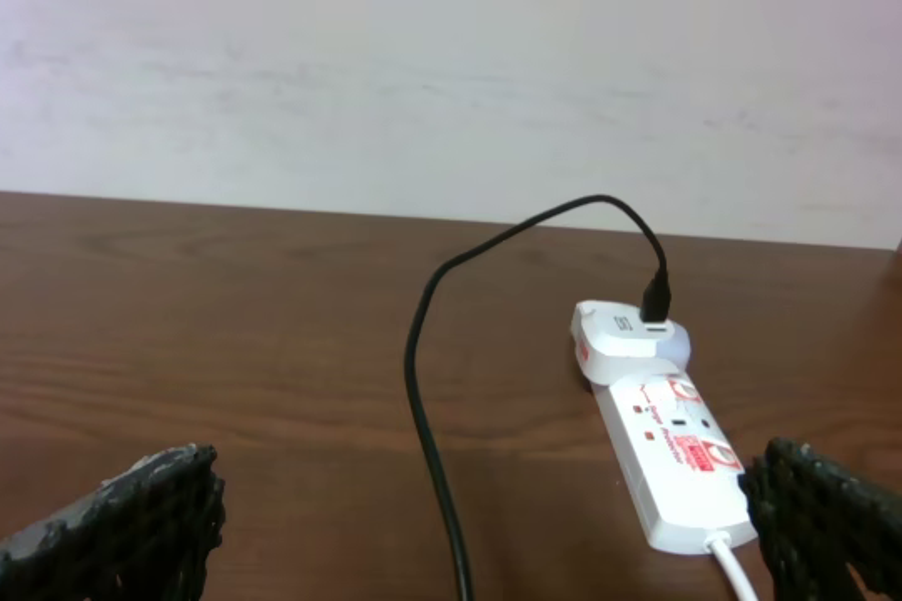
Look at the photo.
To grasp the white adapter @ (682,466), the jaws have to slide right.
Measured from the camera, the white adapter @ (682,466) is 30 cm away.
